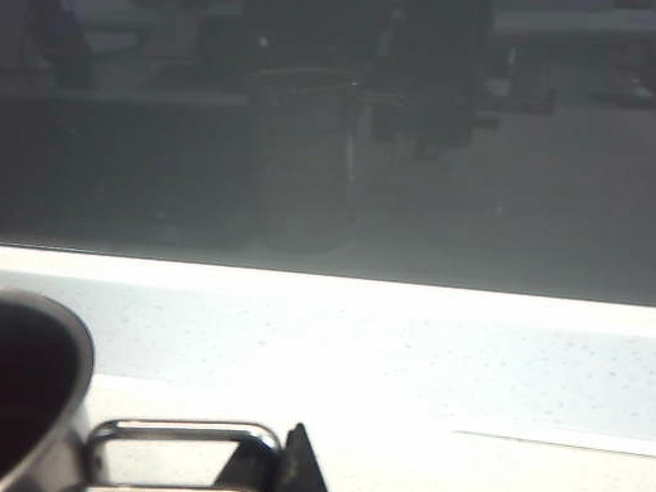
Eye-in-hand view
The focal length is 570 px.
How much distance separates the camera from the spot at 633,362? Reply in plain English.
Roughly 8.3 in.
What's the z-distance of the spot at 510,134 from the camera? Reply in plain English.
The depth is 8.3 in.
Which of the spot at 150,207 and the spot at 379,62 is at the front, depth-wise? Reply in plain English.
The spot at 379,62 is the nearer one.
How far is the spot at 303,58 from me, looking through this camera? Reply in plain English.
8.4 in.
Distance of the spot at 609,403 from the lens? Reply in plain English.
Roughly 8.6 in.
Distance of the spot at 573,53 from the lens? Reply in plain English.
About 7.7 in.
